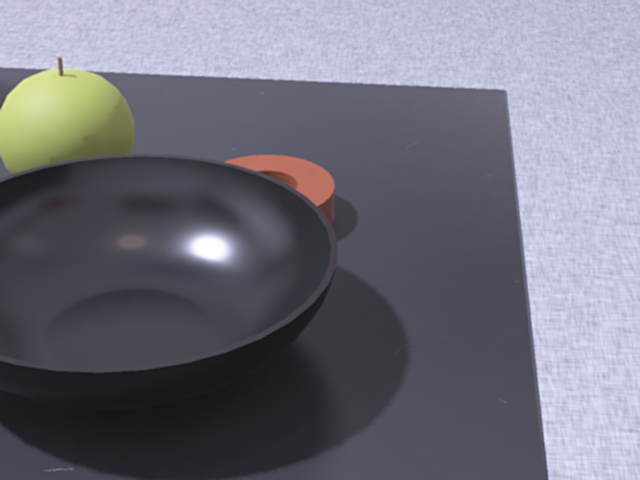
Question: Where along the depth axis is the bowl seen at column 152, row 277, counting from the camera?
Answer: 61 centimeters

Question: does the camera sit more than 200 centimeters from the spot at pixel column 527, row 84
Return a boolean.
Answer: true

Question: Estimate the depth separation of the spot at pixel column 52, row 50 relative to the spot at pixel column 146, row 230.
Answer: 251 centimeters

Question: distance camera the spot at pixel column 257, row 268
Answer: 60 centimeters

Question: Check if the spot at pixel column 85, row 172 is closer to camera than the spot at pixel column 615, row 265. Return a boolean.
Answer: true

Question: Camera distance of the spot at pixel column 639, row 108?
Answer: 288 centimeters

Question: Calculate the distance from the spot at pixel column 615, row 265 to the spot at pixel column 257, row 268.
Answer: 177 centimeters

